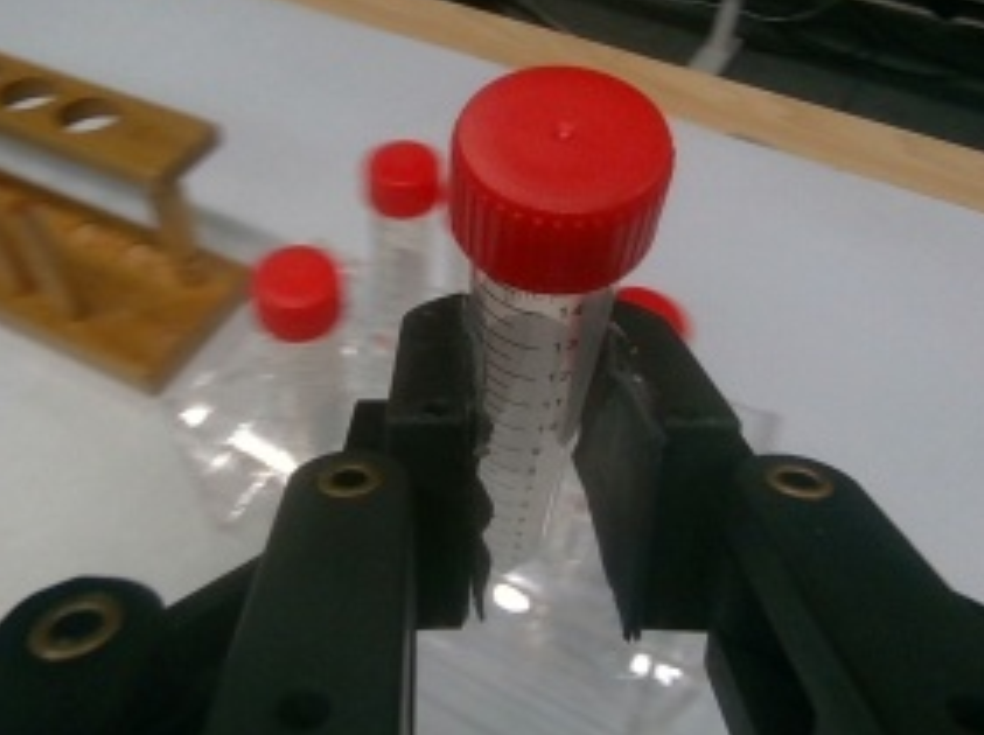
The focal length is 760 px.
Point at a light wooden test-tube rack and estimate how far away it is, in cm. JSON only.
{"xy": [113, 285], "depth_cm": 31.5}
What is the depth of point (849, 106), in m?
1.597
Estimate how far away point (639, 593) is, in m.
0.080
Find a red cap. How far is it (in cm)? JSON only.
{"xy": [562, 152], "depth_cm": 6.1}
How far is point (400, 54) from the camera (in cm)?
48.0
